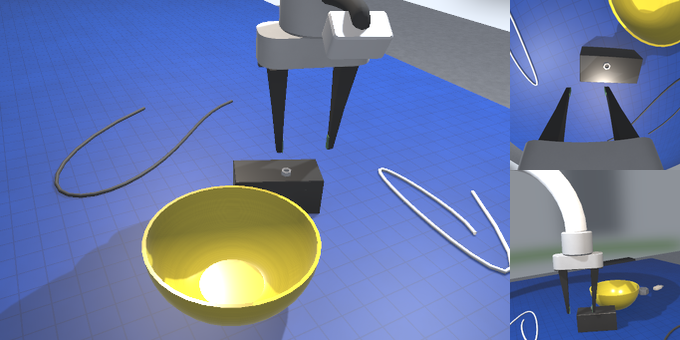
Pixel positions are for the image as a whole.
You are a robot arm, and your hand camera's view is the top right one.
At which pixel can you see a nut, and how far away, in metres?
[606,67], 0.176 metres

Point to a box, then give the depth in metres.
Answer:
(618, 61), 0.173 metres

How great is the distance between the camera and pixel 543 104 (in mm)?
280

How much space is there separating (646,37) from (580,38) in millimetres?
108

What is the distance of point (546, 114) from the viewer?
11.80 inches

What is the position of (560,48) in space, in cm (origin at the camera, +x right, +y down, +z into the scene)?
(-6.1, -6.5, 20.5)

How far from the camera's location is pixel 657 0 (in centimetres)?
15.3

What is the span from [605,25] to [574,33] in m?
0.05

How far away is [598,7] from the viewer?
16.7 centimetres

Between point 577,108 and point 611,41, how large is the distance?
173 millimetres

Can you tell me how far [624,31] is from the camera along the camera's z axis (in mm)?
190

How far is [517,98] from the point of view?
26.9 centimetres

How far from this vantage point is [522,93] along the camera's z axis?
10.23 inches

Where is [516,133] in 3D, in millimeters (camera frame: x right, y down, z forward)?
(-300, 192, 369)

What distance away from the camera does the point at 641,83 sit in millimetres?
253
